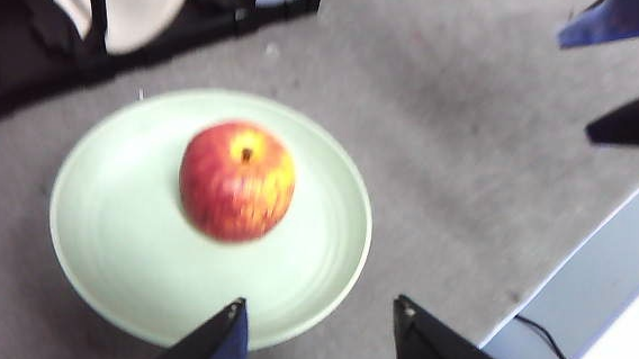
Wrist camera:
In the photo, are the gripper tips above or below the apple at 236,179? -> below
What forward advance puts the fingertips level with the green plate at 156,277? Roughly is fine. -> 166 mm
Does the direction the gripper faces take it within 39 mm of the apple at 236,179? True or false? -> false
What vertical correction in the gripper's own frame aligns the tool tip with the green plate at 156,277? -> 77 mm down
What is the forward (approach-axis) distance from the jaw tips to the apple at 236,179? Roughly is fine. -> 176 mm
